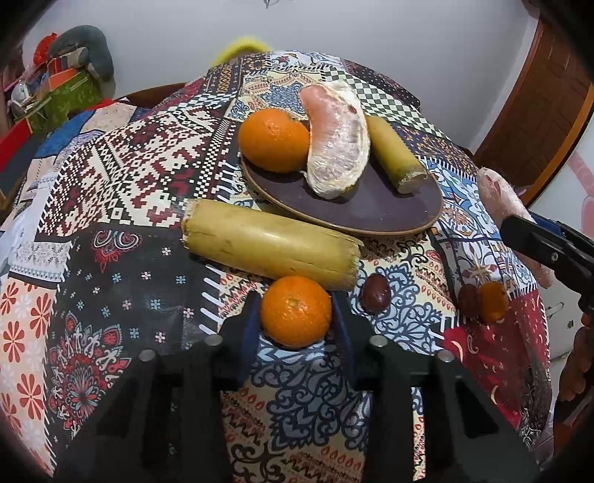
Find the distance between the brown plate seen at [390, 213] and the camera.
17.6 centimetres.
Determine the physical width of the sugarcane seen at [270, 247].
The sugarcane seen at [270, 247]: about 3.6 centimetres.
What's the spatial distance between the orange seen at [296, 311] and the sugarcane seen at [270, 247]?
The distance is about 3.7 centimetres.
